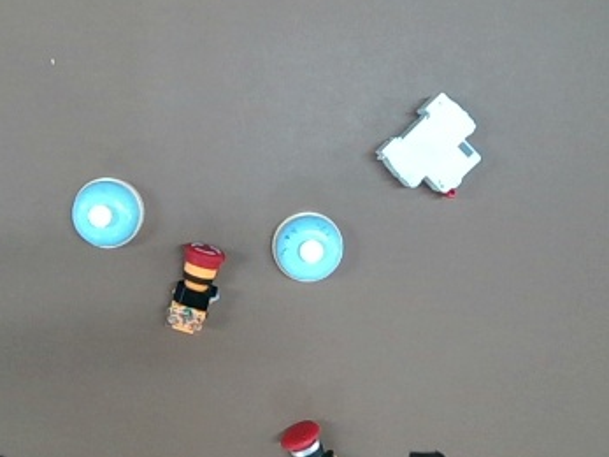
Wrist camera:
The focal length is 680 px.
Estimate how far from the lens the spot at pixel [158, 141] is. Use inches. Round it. Roughly 24 in from the viewpoint.
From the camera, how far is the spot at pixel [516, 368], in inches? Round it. 26 in or so.
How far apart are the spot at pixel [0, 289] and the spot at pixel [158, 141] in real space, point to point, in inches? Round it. Straight line: 8 in.
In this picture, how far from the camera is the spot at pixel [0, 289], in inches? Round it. It's roughly 24 in from the lens.
